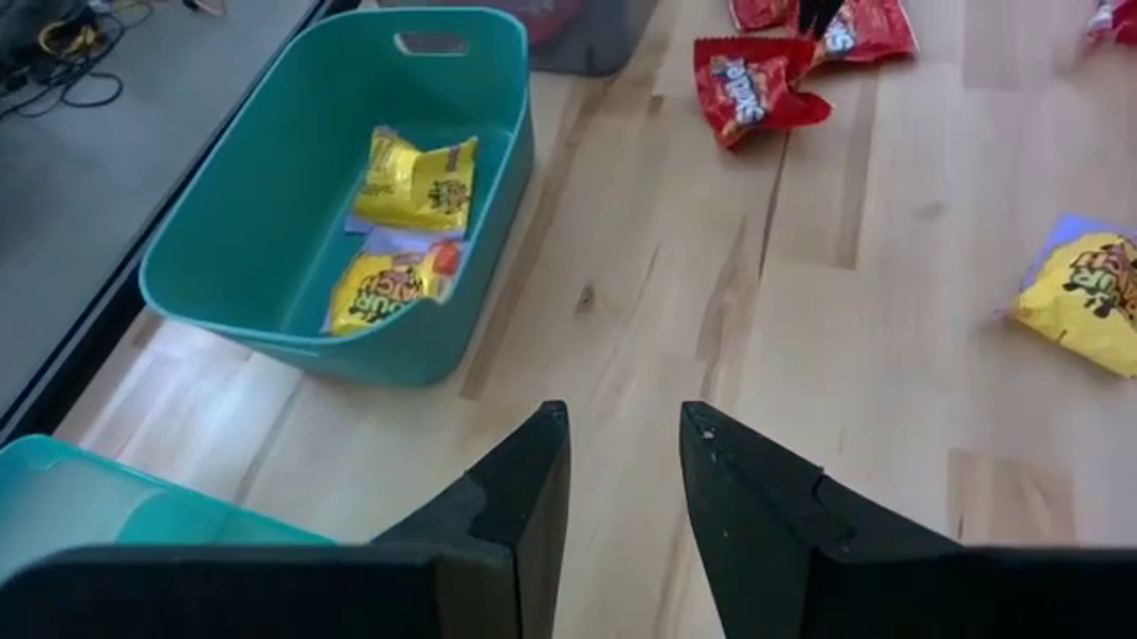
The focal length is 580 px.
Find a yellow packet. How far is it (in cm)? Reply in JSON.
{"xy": [416, 192], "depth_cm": 32.8}
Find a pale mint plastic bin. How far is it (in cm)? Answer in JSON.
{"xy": [80, 499], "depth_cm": 27.0}
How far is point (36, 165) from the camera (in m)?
1.963
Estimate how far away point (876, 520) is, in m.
0.063
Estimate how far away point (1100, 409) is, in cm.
23.3
